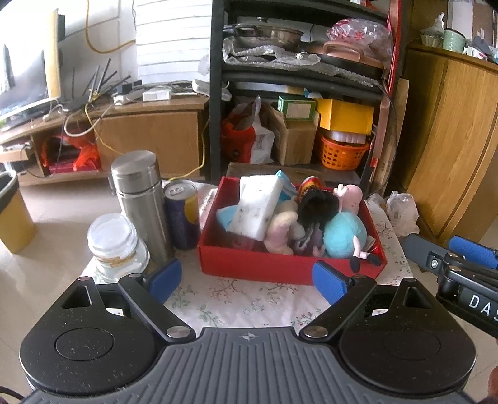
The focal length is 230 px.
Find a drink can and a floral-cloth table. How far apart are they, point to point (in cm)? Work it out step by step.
Drink can: pixel (181, 213), depth ≈ 34.2 cm
Floral-cloth table: pixel (249, 298), depth ≈ 33.7 cm
Offset in the image plane ≈ 16.5 cm
Depth offset = 34.2 - 33.7 = 0.5 cm
Distance = √(offset in the image plane² + depth offset²) = √(16.5² + 0.5²) = 16.5 cm
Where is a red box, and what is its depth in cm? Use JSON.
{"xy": [280, 267], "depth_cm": 33.0}
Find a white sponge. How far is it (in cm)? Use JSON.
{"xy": [256, 206], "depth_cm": 34.2}
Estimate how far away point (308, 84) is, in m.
0.613
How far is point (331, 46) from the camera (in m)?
0.528
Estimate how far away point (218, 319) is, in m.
0.307
